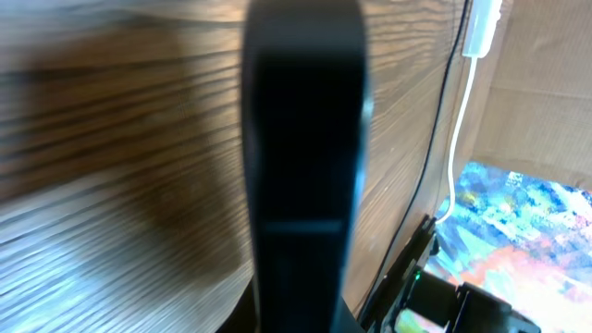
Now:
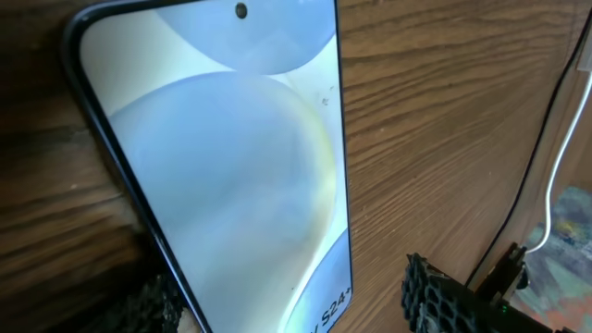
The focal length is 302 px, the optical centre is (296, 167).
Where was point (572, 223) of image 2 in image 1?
[474, 193]
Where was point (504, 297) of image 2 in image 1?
[418, 263]
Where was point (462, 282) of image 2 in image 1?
[380, 254]
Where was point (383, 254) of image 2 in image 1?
hidden
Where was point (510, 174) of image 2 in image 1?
[413, 150]
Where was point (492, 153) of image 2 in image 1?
[392, 129]
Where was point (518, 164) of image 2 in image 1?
[420, 140]
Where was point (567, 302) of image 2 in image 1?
[474, 261]
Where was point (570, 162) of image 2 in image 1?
[468, 140]
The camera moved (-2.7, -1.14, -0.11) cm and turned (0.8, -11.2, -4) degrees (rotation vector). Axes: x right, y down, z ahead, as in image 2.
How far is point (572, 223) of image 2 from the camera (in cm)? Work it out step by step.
Same point in image 1: (474, 193)
Lens distortion: small
Corrected for the turn = (474, 193) rotated by (-0.8, 11.2, 4) degrees = (563, 218)
Parallax in x = 563 - 572 = -9 px, too small to triangulate
Estimated depth: about 74.4 cm
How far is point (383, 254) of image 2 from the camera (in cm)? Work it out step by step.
Same point in image 1: hidden, so can't triangulate
Estimated depth: about 19.2 cm
